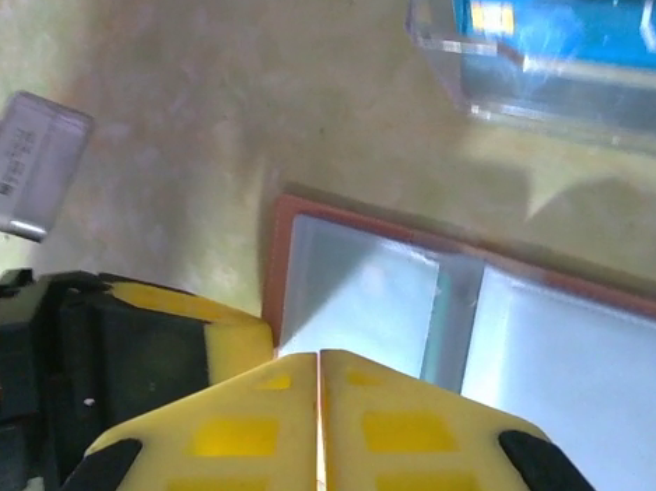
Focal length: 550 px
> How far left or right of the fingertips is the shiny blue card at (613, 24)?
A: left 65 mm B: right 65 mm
B: right 65 mm
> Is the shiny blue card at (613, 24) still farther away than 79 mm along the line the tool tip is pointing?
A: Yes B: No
B: No
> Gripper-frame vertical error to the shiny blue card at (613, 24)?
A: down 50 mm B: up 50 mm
B: up 50 mm
